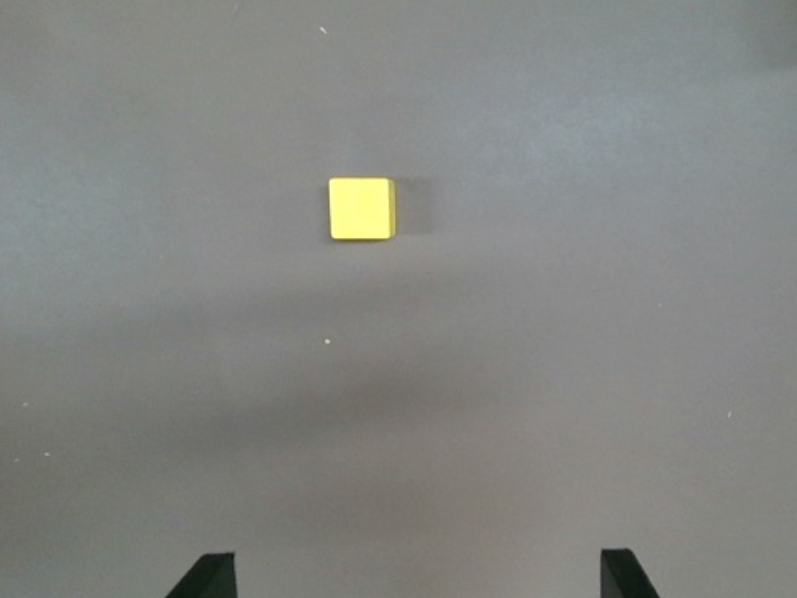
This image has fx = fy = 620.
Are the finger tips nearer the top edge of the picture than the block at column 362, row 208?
No.

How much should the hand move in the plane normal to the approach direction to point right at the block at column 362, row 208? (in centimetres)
Move 6.6 cm left and 12.4 cm up.

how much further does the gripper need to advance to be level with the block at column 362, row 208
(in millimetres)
362 mm.

